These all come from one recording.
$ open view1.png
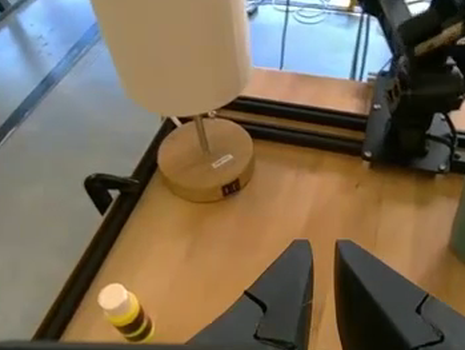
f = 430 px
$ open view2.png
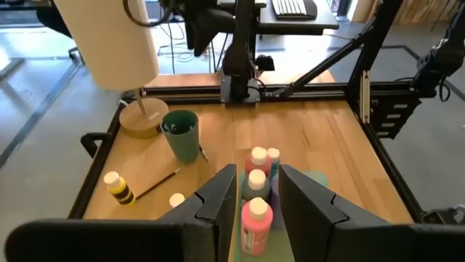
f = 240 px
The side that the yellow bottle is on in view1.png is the left.
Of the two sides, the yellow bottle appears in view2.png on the left.
